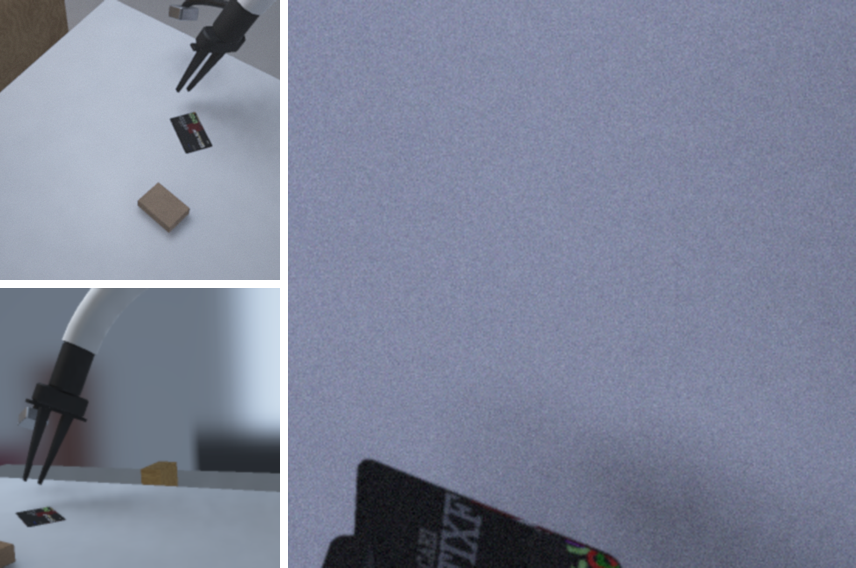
the spot at pixel x=525, y=502 depth estimate (millimetres) = 169
distance between the spot at pixel x=593, y=118 and the spot at pixel x=759, y=54 (millimetres) = 25
Euclidean the spot at pixel x=525, y=502–the spot at pixel x=457, y=101 (millimetres) = 75
the spot at pixel x=457, y=101 camera range (millimetres) = 136
closer: the spot at pixel x=593, y=118 or the spot at pixel x=644, y=490 = spot at pixel x=593, y=118
closest to lens, the spot at pixel x=333, y=273 or the spot at pixel x=759, y=54 = spot at pixel x=759, y=54
depth at the spot at pixel x=783, y=493 (millimetres) = 148
